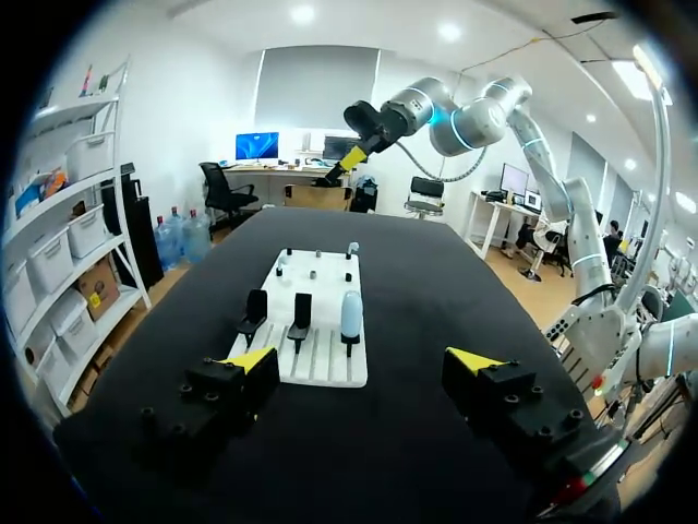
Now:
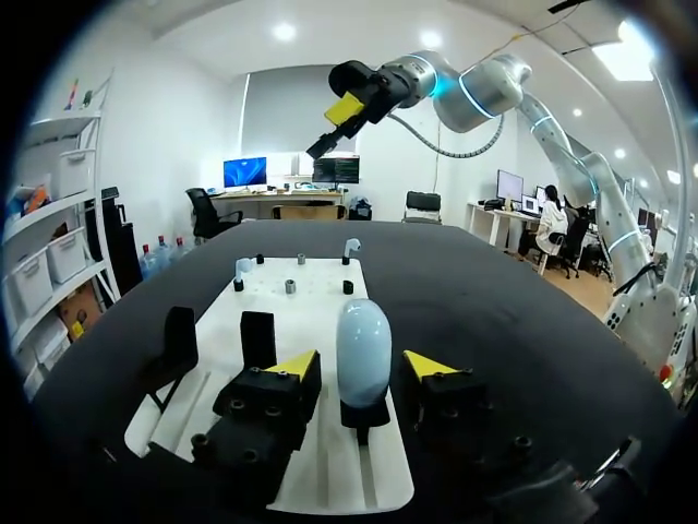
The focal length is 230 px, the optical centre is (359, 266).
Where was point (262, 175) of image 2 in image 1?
[274, 149]
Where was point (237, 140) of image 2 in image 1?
[250, 114]
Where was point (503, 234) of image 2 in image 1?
[503, 225]
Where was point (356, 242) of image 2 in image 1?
[356, 245]
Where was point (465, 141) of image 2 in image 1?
hidden
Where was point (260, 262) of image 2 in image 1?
[289, 253]
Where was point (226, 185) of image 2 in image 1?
[238, 157]
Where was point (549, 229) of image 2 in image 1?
[546, 227]
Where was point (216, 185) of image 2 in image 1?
[228, 157]
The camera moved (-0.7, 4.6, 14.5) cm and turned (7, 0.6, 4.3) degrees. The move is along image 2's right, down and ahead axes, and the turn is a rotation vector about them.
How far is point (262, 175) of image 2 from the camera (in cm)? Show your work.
In image 1: (274, 149)
Lens distortion: too large to triangulate
Depth by eye ≈ 250.7 cm
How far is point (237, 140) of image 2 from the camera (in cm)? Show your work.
In image 1: (250, 114)
Lens distortion: too large to triangulate
Depth by eye ≈ 242.4 cm
